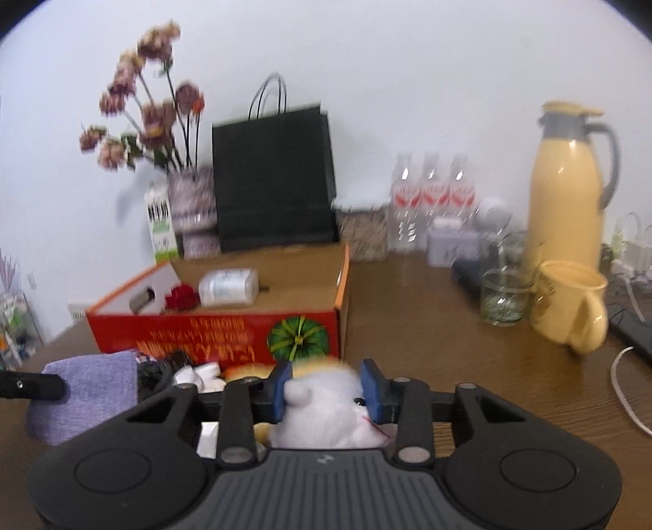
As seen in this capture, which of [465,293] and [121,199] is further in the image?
[121,199]

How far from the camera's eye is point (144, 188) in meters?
0.748

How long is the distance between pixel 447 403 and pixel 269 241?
58.1cm

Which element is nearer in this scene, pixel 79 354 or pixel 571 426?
pixel 571 426

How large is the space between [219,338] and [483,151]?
65.2 centimetres

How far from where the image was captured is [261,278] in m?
0.498

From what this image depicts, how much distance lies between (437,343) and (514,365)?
94 mm

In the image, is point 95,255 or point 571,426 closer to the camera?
point 571,426

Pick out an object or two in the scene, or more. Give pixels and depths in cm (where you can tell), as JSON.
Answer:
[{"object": "yellow mug", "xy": [571, 304], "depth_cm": 26.0}, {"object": "red rose", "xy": [181, 297], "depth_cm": 44.5}, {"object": "glass", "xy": [501, 300]}, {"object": "yellow thermos", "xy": [564, 184], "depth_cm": 31.0}, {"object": "white bottle", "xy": [230, 288], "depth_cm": 43.9}, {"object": "black paper bag", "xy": [273, 179], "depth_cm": 57.5}]

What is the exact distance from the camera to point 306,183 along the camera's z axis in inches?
22.26

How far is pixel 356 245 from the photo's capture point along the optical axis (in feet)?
2.001

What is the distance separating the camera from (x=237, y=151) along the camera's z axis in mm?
566

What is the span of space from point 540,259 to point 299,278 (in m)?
0.374

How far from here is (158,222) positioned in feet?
2.197

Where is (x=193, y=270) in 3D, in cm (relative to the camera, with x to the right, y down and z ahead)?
(-24.1, -4.3, 50.9)

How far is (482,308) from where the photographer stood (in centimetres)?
36.8

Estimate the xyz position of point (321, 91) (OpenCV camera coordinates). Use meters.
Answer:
(-0.013, -0.459, 0.577)

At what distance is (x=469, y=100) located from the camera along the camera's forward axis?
523 mm
